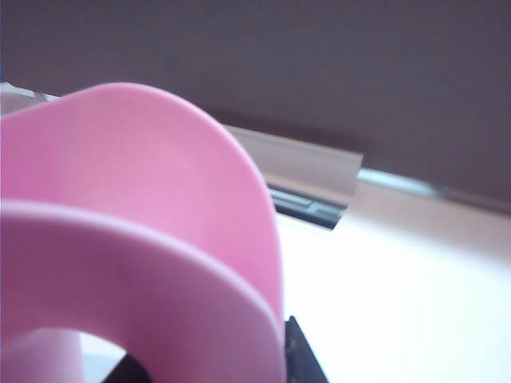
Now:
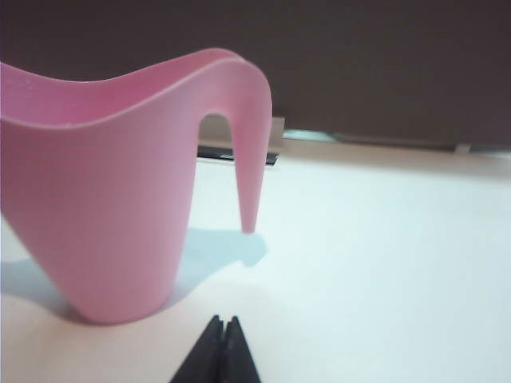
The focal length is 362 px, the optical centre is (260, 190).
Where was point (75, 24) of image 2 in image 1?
[113, 12]
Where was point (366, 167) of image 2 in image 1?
[484, 253]
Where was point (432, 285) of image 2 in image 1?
out of view
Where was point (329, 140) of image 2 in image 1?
[426, 192]
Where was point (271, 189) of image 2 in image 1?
[323, 278]
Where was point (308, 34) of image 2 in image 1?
[416, 38]
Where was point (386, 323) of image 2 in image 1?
out of view
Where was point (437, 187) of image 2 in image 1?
out of view
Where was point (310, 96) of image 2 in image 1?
[405, 129]
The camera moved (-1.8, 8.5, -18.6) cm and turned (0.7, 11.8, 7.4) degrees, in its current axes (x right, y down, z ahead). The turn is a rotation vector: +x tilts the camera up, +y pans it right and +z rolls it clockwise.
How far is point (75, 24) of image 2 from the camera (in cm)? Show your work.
In image 1: (113, 12)
Lens distortion: small
With the camera's turn undone = (113, 12) rotated by (-0.7, -11.8, -7.4) degrees = (-7, 24)
Shift in x = -7 − 75 = -82 px
Pixels from centre = -7 − 260 = -267 px
Depth = (focal length × move right − pixels from centre × move ahead) / shift = (362 × (-1.8) − (-267) × (-18.6)) / (-82) = (-651.6 − 4966.2) / (-82) = -5617.8 / (-82) = 68.5 cm
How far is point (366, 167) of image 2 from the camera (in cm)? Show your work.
In image 1: (484, 253)
Lens distortion: small
With the camera's turn undone = (484, 253) rotated by (-0.7, -11.8, -7.4) degrees = (397, 229)
Shift in y = 229 − 167 = 62 px
Pixels from centre = 229 − 190 = 39 px
Depth = (focal length × move down − pixels from centre × move ahead) / shift = (362 × 8.5 − 39 × (-18.6)) / 62 = (3077 − (-725.4)) / 62 = 3802.4 / 62 = 61.3 cm
